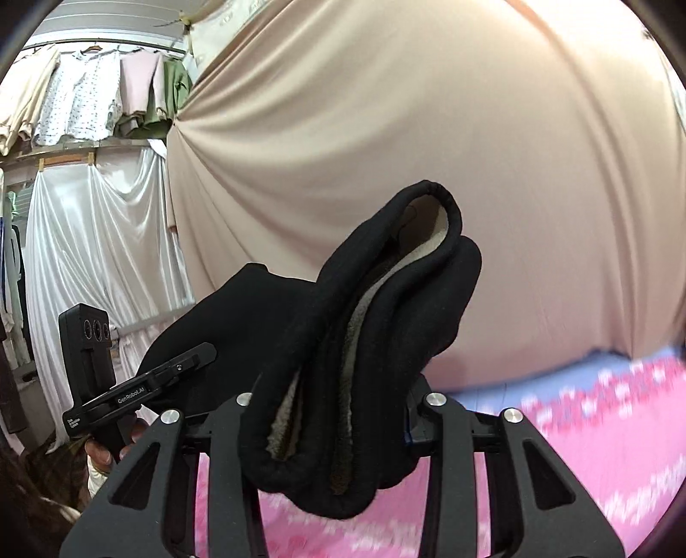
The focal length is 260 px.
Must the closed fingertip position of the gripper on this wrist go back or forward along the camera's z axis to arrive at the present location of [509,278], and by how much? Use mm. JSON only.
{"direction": "forward", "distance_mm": 254}

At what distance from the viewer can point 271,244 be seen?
64.0 cm

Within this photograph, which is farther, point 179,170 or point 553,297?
point 179,170

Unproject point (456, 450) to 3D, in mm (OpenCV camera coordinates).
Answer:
(31, 46, 56)

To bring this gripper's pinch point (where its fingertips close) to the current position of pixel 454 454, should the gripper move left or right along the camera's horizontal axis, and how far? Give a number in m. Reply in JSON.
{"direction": "right", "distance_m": 0.029}

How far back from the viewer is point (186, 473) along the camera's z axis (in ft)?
0.167

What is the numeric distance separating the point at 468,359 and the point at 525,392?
17.9cm

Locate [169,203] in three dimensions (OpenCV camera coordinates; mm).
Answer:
(-695, -312, 870)

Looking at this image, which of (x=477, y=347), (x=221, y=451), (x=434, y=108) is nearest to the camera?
(x=221, y=451)

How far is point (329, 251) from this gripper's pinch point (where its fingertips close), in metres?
0.422

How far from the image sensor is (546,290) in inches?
14.07

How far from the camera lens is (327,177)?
476mm

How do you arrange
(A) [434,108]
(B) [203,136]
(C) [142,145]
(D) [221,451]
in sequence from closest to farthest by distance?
(D) [221,451], (A) [434,108], (B) [203,136], (C) [142,145]

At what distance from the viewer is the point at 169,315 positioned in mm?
835

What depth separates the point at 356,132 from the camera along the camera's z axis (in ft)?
1.373

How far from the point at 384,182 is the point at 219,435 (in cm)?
43.9

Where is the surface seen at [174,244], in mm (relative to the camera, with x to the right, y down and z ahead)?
(-670, -146, 899)

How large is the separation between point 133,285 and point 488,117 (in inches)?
44.12

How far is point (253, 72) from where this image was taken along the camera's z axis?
1.596ft

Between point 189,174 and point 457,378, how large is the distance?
41.89 inches

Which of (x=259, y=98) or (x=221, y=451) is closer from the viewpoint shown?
(x=221, y=451)

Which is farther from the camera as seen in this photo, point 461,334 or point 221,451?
point 461,334

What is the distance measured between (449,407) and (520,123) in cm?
43.4

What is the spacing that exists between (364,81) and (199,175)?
63.5 cm

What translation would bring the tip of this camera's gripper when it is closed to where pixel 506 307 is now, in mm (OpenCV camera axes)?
(289, 10, 270)

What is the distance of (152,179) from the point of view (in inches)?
33.77

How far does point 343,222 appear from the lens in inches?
19.56
